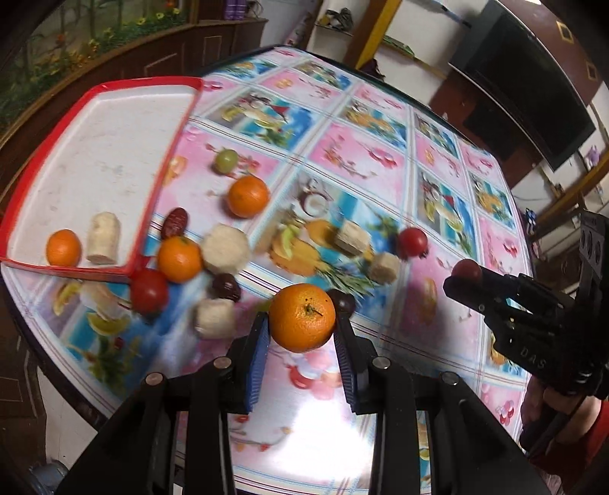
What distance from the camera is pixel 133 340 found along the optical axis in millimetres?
125

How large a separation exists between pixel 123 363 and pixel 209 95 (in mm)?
349

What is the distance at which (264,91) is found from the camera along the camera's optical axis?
30.1cm

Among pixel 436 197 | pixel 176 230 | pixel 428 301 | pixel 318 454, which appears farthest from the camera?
pixel 436 197

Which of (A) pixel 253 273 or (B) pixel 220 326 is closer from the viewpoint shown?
(B) pixel 220 326

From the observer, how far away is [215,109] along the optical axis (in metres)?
0.253

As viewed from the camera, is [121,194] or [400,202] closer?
[121,194]

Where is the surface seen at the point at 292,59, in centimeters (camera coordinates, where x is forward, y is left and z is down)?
(40.1, 2.3, -45.8)

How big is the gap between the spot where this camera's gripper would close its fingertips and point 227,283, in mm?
53

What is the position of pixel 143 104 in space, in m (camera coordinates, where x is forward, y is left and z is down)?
(0.217, 0.219, -0.212)

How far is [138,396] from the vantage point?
0.052 meters

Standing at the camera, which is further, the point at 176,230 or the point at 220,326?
the point at 176,230

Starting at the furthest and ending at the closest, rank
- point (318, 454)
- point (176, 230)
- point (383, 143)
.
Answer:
point (383, 143), point (176, 230), point (318, 454)

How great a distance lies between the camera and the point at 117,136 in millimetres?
186

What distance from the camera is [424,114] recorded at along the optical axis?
1.576 ft

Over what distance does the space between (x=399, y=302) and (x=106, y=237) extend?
24.9 centimetres

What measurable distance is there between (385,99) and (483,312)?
0.513 metres

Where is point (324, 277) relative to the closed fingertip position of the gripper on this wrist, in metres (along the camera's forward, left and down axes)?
(0.061, -0.019, -0.019)

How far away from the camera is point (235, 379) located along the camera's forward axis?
7.1 cm

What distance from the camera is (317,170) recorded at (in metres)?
0.245

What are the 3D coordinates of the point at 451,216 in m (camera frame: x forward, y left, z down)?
(0.288, -0.219, -0.061)

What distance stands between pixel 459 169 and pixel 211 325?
0.506m

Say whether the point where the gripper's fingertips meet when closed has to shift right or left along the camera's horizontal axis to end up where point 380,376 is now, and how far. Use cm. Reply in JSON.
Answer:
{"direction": "right", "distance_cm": 2.7}

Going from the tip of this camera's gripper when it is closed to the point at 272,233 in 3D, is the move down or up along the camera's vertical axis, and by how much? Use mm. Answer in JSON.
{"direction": "up", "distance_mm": 55}

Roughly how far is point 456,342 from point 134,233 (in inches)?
12.76

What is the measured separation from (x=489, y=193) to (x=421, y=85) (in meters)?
1.263

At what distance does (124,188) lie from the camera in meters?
0.168
